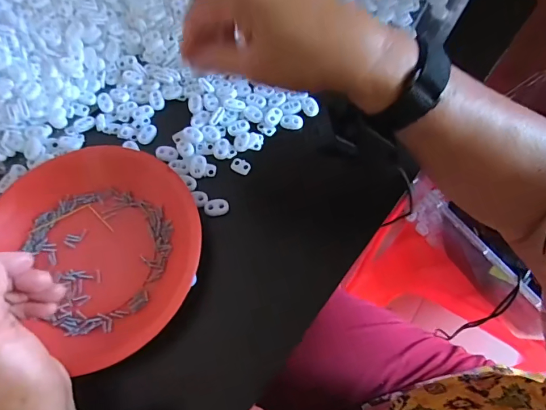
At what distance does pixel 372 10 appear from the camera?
1.450 feet

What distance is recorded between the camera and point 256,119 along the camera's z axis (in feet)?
1.316

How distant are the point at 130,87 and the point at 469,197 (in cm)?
35.2

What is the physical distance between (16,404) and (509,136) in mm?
342

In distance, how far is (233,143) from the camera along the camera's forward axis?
393mm

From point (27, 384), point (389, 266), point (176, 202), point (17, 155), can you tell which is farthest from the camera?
point (389, 266)

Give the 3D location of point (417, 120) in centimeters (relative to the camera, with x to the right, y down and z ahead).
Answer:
(9.5, -5.5, 25.9)

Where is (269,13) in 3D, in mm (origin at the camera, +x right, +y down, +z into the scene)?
(-2, -110, 228)

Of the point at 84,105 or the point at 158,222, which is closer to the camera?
the point at 158,222

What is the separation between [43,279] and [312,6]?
9.97 inches

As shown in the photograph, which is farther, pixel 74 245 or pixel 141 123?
pixel 141 123

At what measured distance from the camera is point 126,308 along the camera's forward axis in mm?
332

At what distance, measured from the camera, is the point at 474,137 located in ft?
0.857

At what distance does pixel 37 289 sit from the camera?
0.900 ft

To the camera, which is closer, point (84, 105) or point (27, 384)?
point (27, 384)

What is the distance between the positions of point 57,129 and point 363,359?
38.6 centimetres

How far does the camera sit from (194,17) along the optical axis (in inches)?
9.85

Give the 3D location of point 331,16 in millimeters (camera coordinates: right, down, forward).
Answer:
(35, -111, 232)

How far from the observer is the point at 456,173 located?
0.297 meters

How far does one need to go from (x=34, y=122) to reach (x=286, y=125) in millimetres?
254

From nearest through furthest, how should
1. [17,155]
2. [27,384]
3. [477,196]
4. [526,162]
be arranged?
1. [27,384]
2. [526,162]
3. [477,196]
4. [17,155]

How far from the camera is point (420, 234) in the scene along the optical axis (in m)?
0.641

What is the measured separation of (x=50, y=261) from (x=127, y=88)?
195mm
